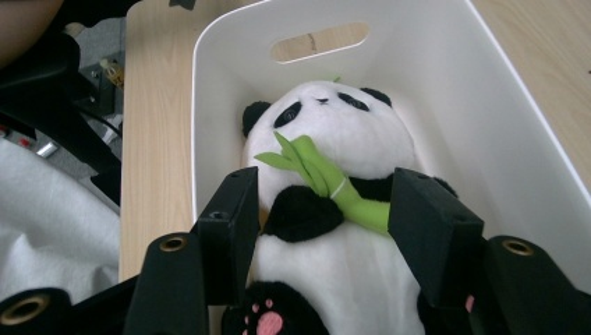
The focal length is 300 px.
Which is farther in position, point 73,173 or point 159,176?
point 73,173

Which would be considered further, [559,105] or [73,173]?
[73,173]

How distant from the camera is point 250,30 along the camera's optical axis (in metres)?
0.231

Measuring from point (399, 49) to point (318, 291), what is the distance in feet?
0.689

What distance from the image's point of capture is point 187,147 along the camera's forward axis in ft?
1.175

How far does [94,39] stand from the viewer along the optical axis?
1.506 meters

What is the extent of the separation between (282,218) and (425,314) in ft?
0.310

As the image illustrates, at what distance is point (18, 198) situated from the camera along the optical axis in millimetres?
376

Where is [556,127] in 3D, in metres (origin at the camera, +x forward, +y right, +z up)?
(0.294, 0.257, 0.040)

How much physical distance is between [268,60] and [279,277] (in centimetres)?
17.8

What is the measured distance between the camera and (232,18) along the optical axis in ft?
0.716

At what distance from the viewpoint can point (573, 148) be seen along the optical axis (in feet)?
0.931

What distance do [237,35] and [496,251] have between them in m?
0.222

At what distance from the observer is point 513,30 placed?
0.344 m

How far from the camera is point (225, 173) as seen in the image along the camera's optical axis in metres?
0.218

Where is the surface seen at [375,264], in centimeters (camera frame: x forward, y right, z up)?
(16.9, 4.5, -5.4)

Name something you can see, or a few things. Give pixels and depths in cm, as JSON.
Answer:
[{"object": "bamboo", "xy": [314, 168], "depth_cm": 17.4}]
